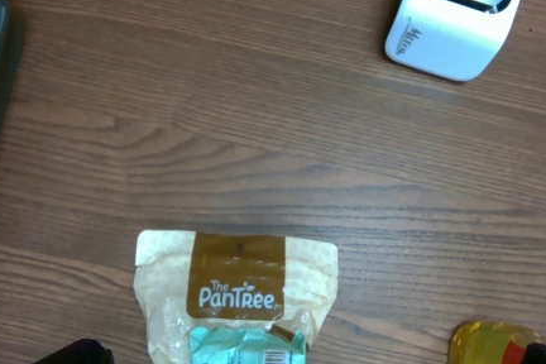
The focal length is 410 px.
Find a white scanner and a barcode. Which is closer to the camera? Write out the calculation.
White scanner: pixel (450, 28), depth ≈ 32.3 cm
Barcode: pixel (276, 357), depth ≈ 27.0 cm
Depths: 27.0 < 32.3
Closer: barcode
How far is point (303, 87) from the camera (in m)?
0.366
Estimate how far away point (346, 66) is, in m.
0.373
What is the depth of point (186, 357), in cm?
29.8
